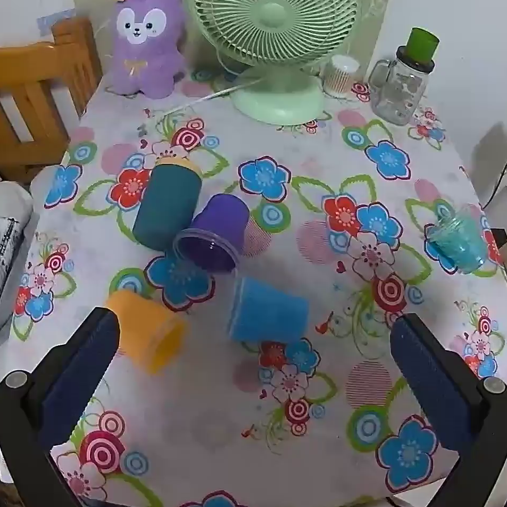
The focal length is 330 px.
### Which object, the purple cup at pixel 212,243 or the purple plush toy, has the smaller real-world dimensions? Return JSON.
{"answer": "purple cup"}

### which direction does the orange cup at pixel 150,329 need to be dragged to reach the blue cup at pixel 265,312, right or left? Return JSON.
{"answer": "right"}

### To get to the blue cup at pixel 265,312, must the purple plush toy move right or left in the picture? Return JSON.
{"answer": "right"}

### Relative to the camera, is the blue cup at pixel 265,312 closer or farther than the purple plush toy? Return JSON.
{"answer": "closer"}

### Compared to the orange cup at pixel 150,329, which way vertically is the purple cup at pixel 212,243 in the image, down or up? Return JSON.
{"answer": "up"}

